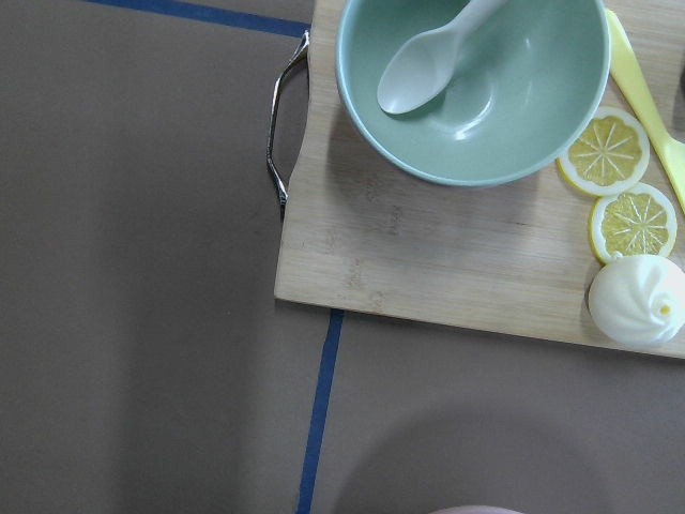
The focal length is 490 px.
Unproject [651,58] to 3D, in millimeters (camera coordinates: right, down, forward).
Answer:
(200, -128, 321)

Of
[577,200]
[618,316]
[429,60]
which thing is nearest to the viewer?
[429,60]

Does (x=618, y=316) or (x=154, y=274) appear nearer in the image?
(x=618, y=316)

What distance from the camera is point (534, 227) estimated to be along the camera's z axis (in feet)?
1.064

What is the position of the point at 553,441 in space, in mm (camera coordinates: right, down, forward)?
(144, 128, 339)

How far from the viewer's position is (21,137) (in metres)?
0.326

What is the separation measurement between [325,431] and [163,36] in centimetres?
28.3

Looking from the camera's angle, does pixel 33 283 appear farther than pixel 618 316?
Yes

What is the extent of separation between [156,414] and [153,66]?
0.762 ft

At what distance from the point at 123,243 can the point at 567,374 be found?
312mm

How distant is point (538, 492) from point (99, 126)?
38.6 cm

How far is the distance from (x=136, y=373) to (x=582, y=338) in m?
0.300

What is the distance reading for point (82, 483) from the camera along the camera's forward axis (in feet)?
1.107

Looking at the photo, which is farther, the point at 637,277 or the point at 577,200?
the point at 577,200

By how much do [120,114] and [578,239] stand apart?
312mm

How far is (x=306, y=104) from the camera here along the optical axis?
0.326 m

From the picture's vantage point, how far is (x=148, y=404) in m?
0.335

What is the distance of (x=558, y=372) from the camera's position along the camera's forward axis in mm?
336

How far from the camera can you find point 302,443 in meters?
0.337

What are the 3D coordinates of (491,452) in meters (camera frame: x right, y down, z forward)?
(0.101, 0.135, 0.339)

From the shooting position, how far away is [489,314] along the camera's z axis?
1.072 ft

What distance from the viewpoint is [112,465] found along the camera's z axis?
337 mm

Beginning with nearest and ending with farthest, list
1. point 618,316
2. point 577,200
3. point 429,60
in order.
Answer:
1. point 429,60
2. point 618,316
3. point 577,200
